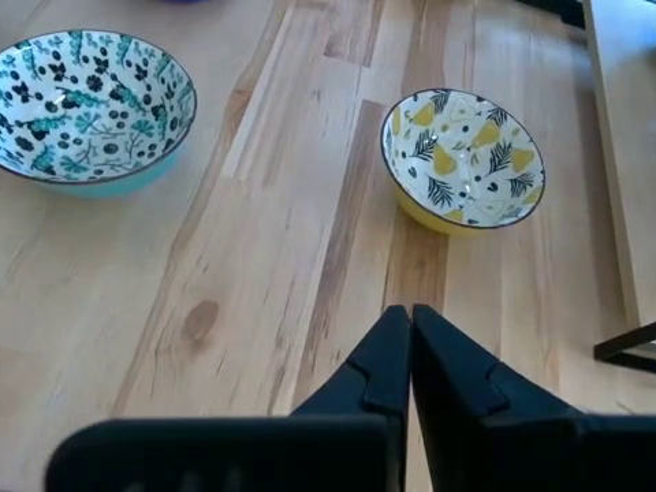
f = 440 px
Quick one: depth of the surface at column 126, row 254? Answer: 0.297 m
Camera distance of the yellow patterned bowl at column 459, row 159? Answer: 0.349 m
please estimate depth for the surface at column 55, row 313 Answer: 0.275 m
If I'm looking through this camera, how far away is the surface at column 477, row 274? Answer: 0.323 m
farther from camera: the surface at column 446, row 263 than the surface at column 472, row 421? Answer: yep
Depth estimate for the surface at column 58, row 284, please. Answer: 0.283 m
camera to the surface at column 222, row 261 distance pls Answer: 0.302 m
